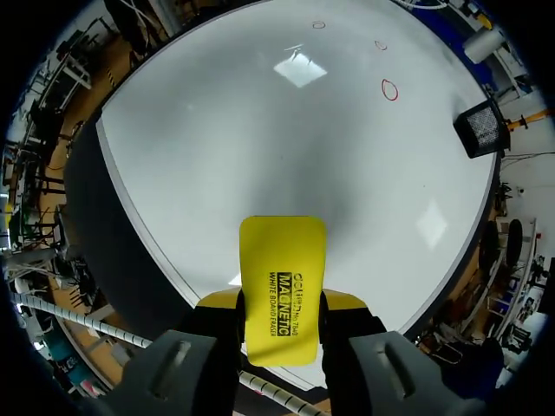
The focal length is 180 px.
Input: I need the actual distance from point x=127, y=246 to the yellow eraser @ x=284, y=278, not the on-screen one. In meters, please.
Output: 0.203 m
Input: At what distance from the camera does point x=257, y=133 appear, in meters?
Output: 0.168 m
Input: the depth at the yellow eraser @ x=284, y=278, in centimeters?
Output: 9.6 cm
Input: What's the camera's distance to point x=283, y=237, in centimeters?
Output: 9.9 cm
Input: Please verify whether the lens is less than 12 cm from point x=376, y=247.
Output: Nope
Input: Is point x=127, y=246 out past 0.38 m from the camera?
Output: Nope
